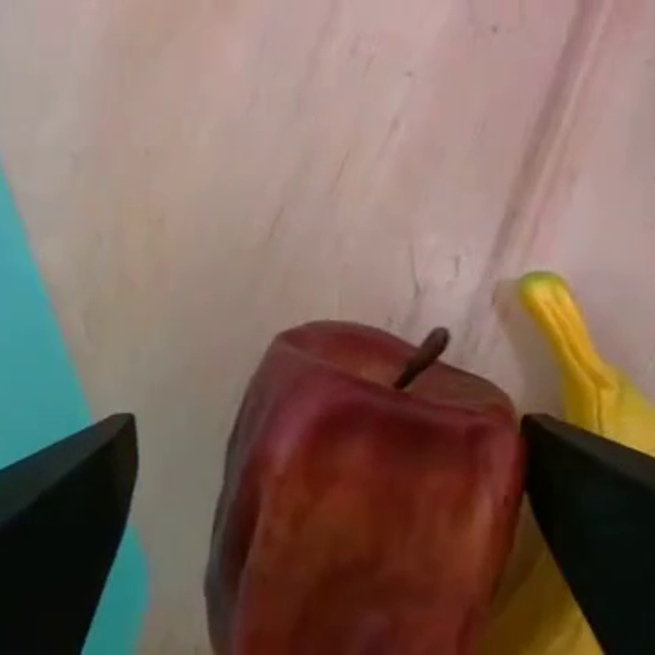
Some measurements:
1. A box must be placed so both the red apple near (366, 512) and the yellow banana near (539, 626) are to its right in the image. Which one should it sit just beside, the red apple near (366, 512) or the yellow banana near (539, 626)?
The red apple.
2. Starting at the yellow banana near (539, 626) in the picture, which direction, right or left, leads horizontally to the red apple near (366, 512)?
Left.
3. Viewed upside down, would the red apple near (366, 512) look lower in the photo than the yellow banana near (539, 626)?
Yes.
